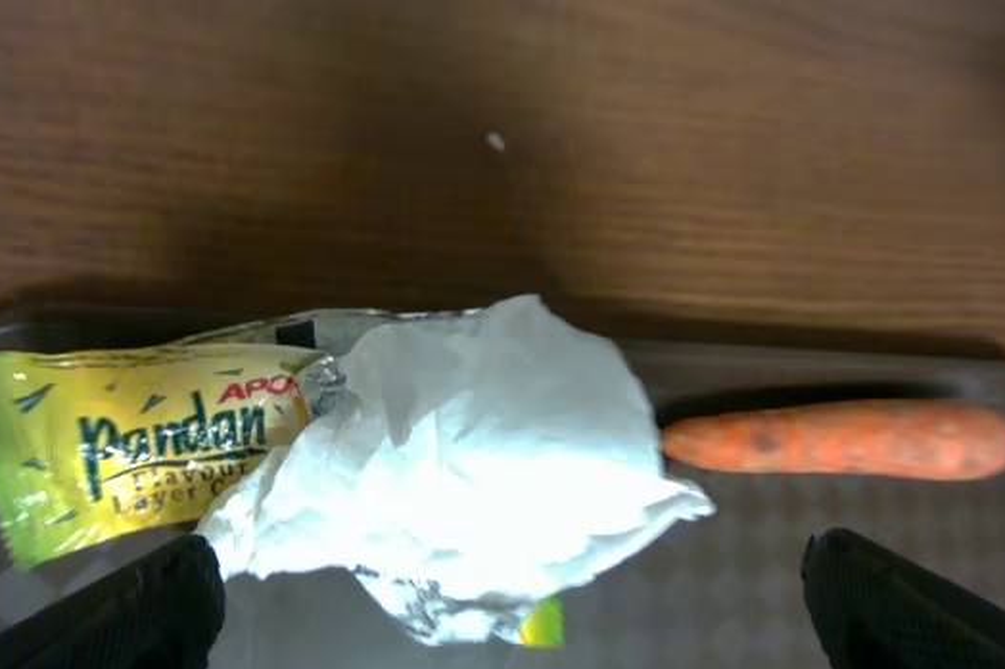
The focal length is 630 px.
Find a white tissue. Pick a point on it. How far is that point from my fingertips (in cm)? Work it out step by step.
Where the fingertips would meet: at (503, 567), depth ≈ 9.5 cm
White tissue: at (472, 485), depth ≈ 15.0 cm
Ahead = object depth - fingertip depth = 15.0 - 9.5 = 5.5 cm
Right of the fingertips ≈ -0.8 cm
Down from the fingertips ≈ 0.0 cm
Total distance = sqrt(ahead^2 + right^2 + down^2) = sqrt(5.5^2 + (-0.8)^2 + 0.0^2) = 5.6 cm
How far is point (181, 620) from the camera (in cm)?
8.8
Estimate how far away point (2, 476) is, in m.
0.134
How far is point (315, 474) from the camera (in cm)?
14.2
